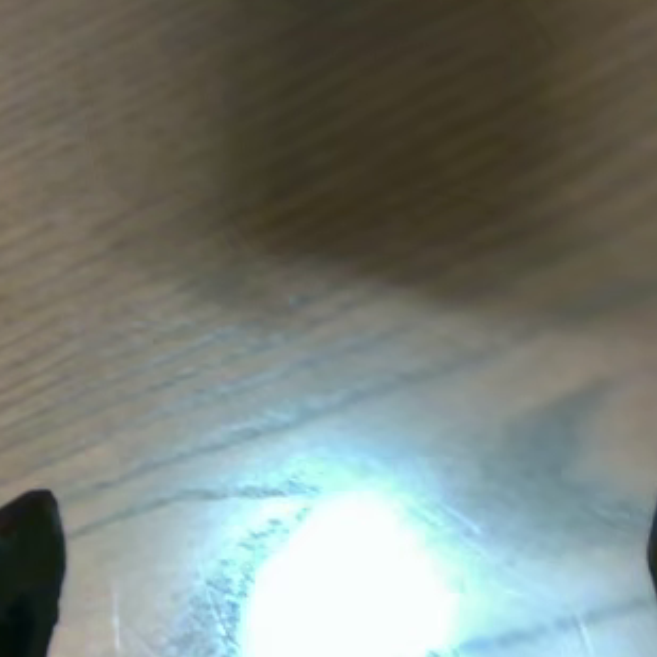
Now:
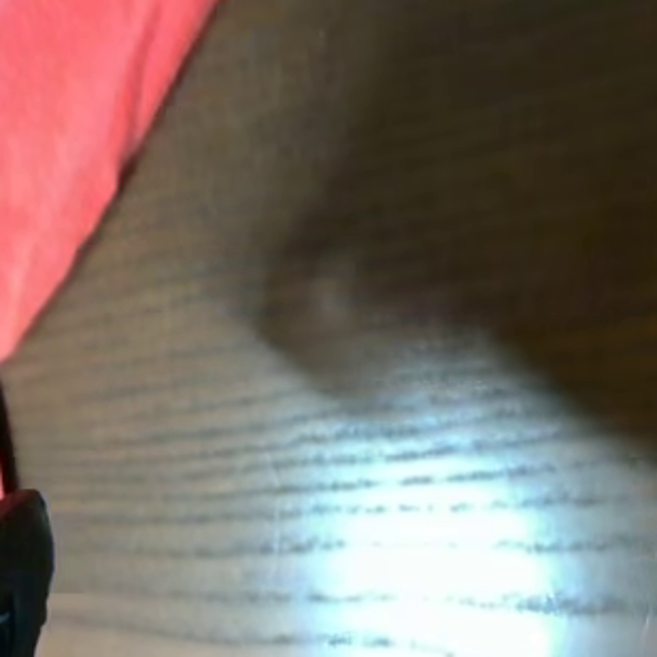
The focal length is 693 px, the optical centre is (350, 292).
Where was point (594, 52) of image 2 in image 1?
[195, 38]
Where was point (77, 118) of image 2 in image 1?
out of view
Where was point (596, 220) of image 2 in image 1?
[223, 147]
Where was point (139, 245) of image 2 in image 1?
out of view
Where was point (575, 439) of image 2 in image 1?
[248, 300]
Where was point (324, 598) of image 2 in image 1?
[105, 479]
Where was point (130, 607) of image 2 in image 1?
out of view
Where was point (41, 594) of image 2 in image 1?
on the gripper
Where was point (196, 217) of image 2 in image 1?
out of view
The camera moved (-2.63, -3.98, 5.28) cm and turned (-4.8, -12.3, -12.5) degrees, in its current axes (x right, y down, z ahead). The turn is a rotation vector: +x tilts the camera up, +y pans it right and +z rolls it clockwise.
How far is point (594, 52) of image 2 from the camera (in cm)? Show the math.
Same point in image 1: (195, 38)
Lens distortion: small
With the camera's turn undone = (195, 38) rotated by (4.8, 12.3, 12.5) degrees = (408, -37)
Disparity in x = 408 - 594 = -186 px
Pixels from centre = 408 - 350 = 58 px
Depth = (focal length * move right - pixels from centre * move ahead) / disparity = (693 * (-2.63) - 58 * 5.28) / (-186) = (-1822.59 - 306.24) / (-186) = -2128.83 / (-186) = 11.4 cm
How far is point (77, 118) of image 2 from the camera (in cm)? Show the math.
Same point in image 1: out of view, so can't triangulate
Depth ≈ 14.2 cm
